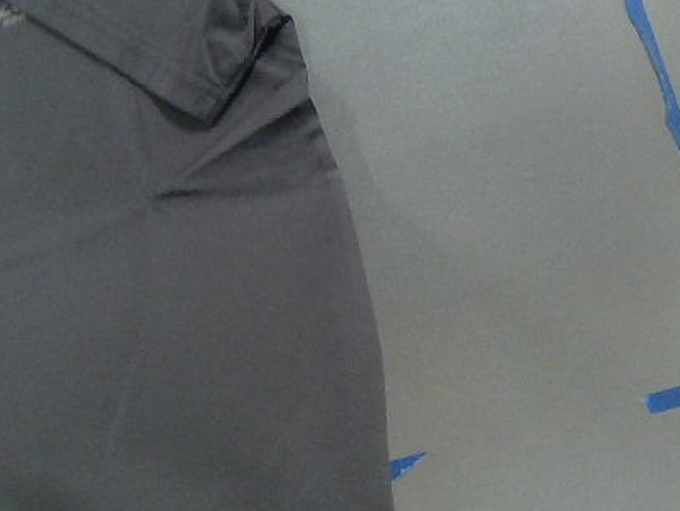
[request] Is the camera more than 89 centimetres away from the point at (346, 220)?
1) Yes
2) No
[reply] 2
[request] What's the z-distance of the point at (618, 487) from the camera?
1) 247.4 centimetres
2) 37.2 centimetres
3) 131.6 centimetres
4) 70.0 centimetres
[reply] 2
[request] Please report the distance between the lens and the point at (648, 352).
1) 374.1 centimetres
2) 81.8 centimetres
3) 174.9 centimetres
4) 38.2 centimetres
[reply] 4
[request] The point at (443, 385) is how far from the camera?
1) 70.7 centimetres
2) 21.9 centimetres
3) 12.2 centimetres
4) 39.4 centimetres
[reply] 4
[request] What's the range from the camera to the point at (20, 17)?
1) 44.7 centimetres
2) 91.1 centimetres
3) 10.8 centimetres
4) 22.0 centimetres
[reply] 1
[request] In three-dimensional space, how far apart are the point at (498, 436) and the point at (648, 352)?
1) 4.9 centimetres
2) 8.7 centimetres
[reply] 2
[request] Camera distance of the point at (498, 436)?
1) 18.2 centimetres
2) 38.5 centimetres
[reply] 2
